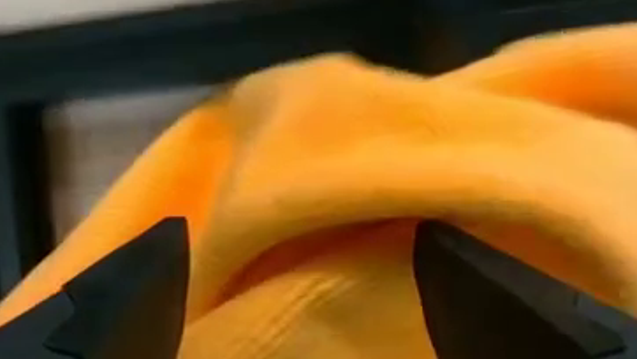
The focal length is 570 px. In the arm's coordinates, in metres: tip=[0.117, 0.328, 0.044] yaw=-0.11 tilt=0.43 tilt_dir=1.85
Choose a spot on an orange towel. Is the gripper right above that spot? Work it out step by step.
Orange towel: at (556, 146)
Going straight down, the gripper lands at: (309, 248)
Error right in the picture ~ 0.044 m
Error up in the picture ~ 0.019 m
Picture right, in the arm's axes = (cos(yaw), sin(yaw)) = (cos(-0.11), sin(-0.11)) = (0.994, -0.110)
Picture up, in the arm's axes = (-sin(yaw), cos(yaw)) = (0.110, 0.994)
Move = error right * picture right + error up * picture up = 0.044 * (0.994, -0.110) + 0.019 * (0.110, 0.994) = (0.046, 0.014) m
Goal = tip + move = (0.117, 0.328) + (0.046, 0.014) = (0.163, 0.342) m
Length of the move = sqrt(0.046**2 + 0.014**2) = 0.048 m
Lined up (within 0.02 m)? 0.048 >= 0.02, so no
